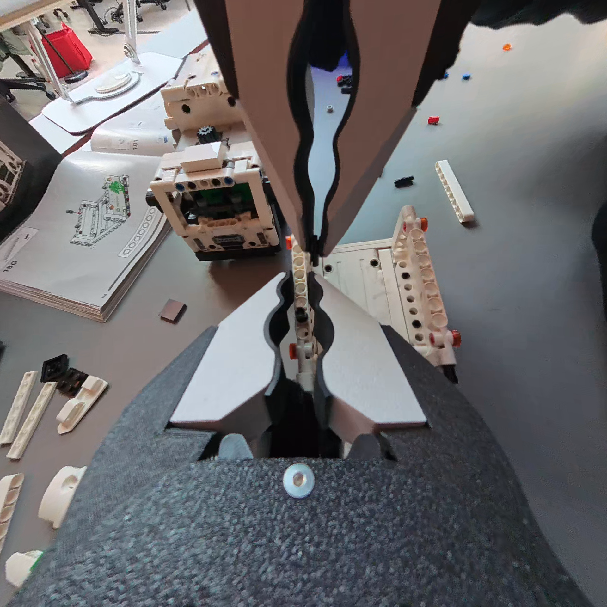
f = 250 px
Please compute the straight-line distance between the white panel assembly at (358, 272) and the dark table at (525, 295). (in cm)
11.0

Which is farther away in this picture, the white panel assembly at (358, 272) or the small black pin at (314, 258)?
white panel assembly

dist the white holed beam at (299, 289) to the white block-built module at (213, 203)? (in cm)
9.9

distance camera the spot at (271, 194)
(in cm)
17.2

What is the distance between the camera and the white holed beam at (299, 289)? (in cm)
13.5

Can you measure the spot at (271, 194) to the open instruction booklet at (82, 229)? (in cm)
22.1

